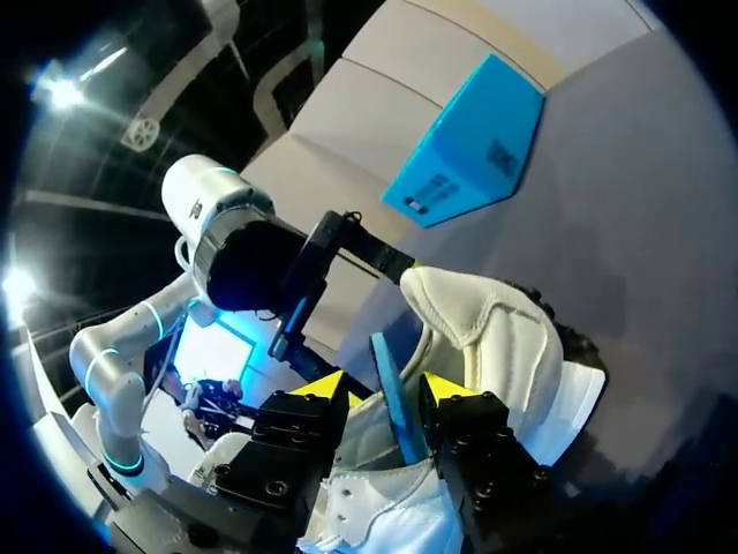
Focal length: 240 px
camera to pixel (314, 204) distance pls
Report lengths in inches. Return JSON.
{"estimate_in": 61.3}
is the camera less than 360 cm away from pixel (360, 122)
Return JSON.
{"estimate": true}
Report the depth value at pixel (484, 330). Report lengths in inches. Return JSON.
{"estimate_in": 3.7}
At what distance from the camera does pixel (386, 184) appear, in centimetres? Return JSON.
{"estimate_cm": 181.8}
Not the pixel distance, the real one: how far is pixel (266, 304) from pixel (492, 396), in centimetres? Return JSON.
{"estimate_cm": 16.8}
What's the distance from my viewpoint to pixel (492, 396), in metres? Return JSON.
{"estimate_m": 0.081}
